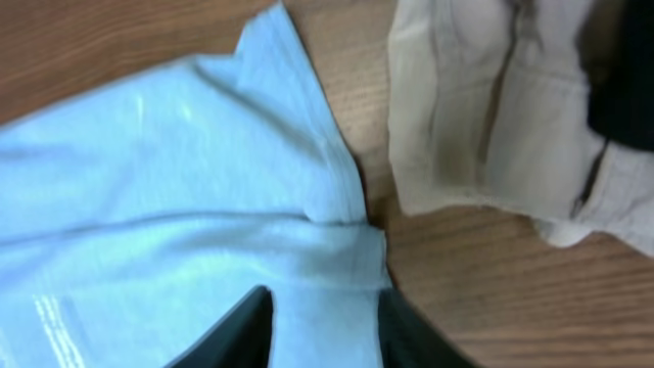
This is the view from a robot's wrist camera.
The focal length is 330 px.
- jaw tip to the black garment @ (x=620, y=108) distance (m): 0.090
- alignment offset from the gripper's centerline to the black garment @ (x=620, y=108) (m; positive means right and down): 0.072, -0.054
